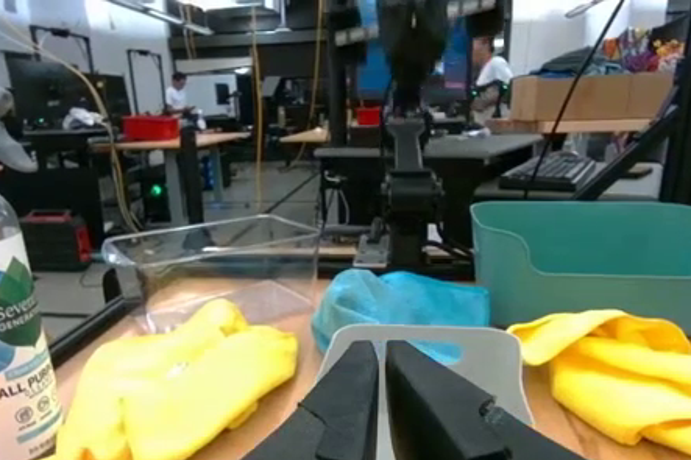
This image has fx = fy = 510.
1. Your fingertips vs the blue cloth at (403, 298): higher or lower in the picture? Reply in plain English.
The fingertips are lower in the picture.
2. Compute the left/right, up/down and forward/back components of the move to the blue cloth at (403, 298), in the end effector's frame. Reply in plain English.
In the end effector's own frame, reaching the blue cloth at (403, 298) takes a move of 6 centimetres right, 14 centimetres down and 40 centimetres forward.
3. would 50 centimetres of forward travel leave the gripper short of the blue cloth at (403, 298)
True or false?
False
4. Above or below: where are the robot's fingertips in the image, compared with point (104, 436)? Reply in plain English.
In the image, the robot's fingertips are above point (104, 436).
